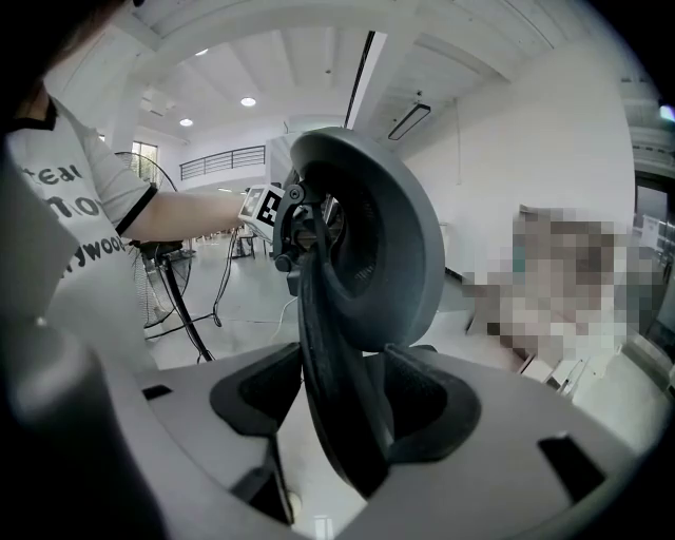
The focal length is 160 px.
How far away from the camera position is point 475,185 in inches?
56.22

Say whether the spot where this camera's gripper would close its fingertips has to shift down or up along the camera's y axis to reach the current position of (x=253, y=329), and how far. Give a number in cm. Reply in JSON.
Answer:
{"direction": "down", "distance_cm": 41.4}

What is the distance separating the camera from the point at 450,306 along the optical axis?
1.336 metres

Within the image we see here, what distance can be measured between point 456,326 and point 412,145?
3.291 meters

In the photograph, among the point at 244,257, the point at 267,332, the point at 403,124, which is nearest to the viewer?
the point at 267,332

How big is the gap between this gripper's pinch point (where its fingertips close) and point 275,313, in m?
1.335

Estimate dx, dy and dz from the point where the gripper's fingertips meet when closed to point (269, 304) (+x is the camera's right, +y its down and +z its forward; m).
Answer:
(-0.666, 0.280, 1.288)

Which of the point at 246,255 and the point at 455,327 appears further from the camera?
the point at 246,255

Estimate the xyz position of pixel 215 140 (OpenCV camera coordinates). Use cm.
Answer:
(-506.1, -515.0, 433.6)

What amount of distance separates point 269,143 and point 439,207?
2852 millimetres

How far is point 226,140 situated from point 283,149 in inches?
184.66

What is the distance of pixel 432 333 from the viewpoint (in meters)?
1.314

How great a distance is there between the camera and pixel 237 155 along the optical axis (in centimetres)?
484.2

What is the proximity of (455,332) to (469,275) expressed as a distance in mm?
791

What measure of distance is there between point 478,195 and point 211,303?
3.153m

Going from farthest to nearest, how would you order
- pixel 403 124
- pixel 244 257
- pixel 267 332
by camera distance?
pixel 244 257, pixel 403 124, pixel 267 332

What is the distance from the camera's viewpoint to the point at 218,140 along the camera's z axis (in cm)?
437.7

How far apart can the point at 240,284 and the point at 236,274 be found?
380mm

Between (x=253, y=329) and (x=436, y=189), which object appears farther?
(x=436, y=189)

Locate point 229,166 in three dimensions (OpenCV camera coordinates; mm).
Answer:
(-4492, -4115, 4942)

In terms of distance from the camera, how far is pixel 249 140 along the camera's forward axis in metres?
4.722

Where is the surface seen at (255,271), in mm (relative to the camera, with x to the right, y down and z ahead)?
(-1229, 42, 2120)

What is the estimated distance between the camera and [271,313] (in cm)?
126.5

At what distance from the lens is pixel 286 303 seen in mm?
1431

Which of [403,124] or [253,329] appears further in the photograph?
[403,124]

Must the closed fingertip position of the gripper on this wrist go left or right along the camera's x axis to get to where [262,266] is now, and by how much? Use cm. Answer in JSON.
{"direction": "left", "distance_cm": 122.0}

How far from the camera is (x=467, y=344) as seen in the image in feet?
3.977
